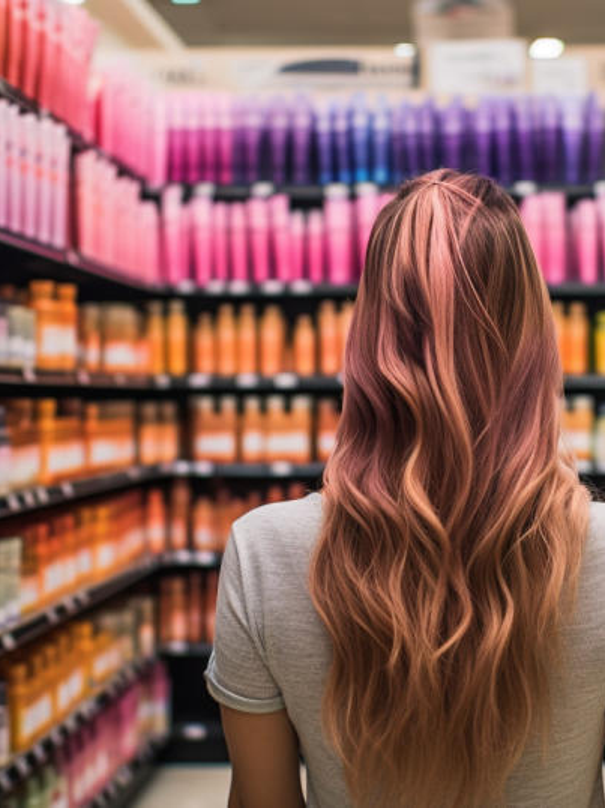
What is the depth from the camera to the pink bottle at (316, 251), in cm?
470.7
